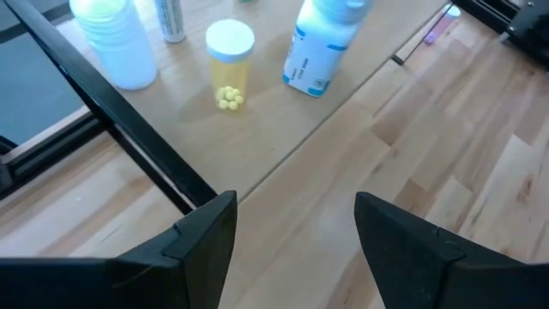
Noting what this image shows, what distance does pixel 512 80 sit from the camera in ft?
1.572

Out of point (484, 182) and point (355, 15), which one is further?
point (484, 182)

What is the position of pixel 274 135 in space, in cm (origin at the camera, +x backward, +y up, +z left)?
(-20.1, 1.6, 0.2)

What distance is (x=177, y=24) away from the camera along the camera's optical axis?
0.208m

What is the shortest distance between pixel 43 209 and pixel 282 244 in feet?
0.850

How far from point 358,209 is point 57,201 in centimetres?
33.1

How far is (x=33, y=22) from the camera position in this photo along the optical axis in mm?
171

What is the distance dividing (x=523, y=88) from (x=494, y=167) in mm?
188

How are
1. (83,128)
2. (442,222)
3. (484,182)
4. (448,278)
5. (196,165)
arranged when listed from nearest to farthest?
(448,278) → (196,165) → (83,128) → (442,222) → (484,182)

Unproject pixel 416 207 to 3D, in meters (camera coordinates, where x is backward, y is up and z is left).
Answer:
(-0.357, -0.065, -0.181)

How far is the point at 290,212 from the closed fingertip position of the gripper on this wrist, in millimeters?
226

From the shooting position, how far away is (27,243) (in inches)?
10.92

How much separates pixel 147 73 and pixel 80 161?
0.196 m

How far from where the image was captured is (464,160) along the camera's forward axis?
1.300ft

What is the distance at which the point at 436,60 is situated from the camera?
0.472 meters

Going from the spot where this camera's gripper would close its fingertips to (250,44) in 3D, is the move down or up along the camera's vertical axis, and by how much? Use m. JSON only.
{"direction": "up", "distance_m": 0.081}

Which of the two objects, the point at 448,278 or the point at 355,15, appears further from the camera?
the point at 355,15

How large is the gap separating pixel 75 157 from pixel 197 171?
0.740 ft

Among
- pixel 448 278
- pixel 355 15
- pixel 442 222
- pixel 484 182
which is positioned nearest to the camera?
pixel 448 278

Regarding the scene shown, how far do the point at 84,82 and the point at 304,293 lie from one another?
274 mm

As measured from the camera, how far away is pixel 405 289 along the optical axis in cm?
7.4

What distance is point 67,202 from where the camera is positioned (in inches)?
11.73

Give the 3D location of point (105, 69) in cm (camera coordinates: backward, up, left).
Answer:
(-20.0, 6.3, 12.4)

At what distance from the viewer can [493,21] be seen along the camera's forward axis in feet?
1.713

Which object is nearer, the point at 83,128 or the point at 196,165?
the point at 196,165

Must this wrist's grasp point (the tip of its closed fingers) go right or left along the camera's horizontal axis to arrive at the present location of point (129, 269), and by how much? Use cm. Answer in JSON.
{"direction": "left", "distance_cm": 3.1}

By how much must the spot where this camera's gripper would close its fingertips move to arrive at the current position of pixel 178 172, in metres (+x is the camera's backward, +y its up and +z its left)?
(-0.037, 0.011, 0.062)
